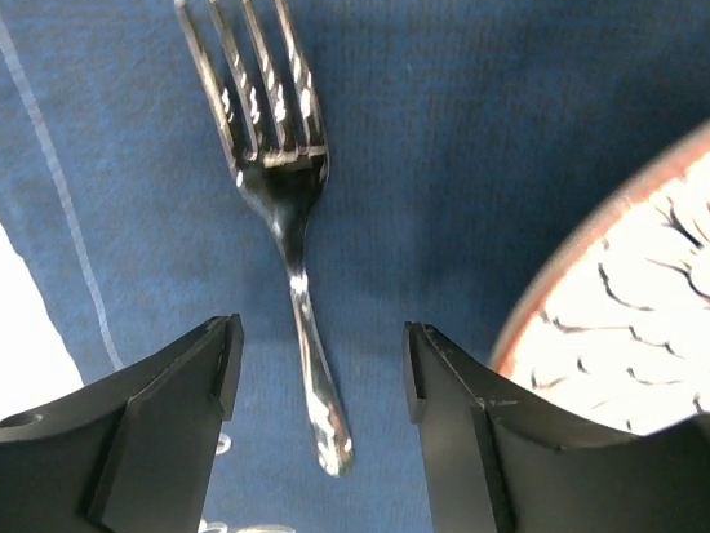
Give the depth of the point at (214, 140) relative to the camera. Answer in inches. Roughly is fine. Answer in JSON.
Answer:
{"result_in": 5}
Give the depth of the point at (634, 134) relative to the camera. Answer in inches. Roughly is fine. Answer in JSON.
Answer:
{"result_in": 5}
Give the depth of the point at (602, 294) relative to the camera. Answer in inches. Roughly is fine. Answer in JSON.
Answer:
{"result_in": 6}
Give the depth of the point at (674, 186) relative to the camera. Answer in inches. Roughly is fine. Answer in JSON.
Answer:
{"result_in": 5}
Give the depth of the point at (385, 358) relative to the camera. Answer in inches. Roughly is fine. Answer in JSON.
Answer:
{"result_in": 7}
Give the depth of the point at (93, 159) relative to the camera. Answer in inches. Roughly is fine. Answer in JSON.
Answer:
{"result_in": 5}
